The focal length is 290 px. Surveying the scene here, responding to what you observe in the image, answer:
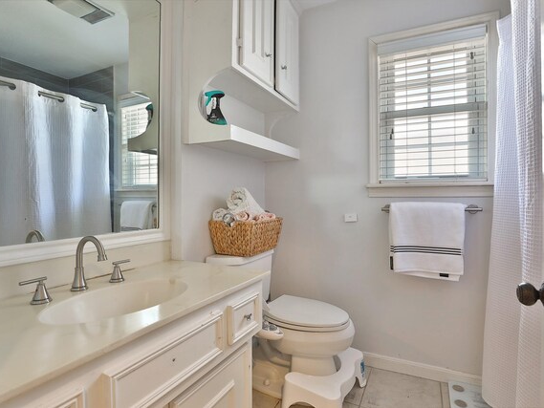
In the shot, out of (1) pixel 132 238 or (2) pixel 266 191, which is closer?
(1) pixel 132 238

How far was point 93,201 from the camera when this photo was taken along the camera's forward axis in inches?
45.9

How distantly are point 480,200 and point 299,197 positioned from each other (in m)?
1.06

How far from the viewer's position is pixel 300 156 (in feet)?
6.63

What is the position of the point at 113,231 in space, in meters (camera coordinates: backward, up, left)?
(-1.23, -0.11, 0.65)

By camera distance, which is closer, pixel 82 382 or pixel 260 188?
pixel 82 382

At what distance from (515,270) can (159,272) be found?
1.58m

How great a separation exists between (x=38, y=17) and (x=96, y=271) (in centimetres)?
89

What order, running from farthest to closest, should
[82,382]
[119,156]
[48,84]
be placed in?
[119,156] → [48,84] → [82,382]

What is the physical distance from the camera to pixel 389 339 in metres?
1.79

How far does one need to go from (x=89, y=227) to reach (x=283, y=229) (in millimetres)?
1220

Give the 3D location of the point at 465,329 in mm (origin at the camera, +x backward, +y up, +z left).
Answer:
(-1608, -712, -1100)

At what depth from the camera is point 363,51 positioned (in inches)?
72.5

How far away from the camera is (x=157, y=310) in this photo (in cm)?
78

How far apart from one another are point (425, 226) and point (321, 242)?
65 cm

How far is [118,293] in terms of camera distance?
103 centimetres

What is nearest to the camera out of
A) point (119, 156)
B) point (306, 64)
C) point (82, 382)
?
point (82, 382)

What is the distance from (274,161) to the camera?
2111 millimetres

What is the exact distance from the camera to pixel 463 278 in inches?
63.4

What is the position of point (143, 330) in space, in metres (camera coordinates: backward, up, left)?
(-0.68, -0.29, 0.29)

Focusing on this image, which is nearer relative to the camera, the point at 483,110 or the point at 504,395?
the point at 504,395

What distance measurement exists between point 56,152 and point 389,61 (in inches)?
71.6

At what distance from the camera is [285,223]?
6.80 ft
